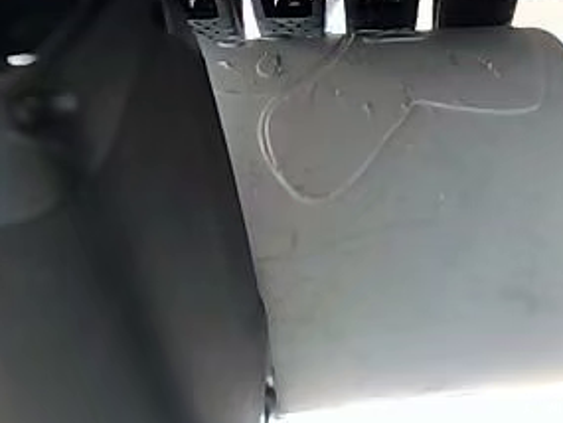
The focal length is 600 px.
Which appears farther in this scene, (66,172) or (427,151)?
(427,151)

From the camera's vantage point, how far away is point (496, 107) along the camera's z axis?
0.287ft

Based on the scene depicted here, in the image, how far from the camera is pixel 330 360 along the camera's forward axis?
8.6 cm

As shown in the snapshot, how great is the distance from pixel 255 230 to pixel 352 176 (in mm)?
16

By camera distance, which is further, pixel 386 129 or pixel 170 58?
pixel 386 129

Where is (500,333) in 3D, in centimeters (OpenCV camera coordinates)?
(3.2, 1.8, 8.7)

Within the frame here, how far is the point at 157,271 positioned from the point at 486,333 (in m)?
0.054

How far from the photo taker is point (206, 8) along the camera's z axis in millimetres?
95

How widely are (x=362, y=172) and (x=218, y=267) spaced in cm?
2.9

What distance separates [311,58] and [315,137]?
0.044 feet

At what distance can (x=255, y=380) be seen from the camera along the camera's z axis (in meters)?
0.078

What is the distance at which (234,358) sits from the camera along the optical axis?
0.070 m

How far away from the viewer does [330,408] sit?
0.089 m

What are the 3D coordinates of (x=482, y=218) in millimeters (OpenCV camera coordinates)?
(29, 1, 86)

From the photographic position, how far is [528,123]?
87mm

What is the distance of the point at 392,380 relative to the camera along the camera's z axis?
0.087 meters

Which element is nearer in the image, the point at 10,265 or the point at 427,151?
the point at 10,265

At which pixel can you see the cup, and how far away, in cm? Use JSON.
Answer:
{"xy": [419, 222], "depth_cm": 8.5}
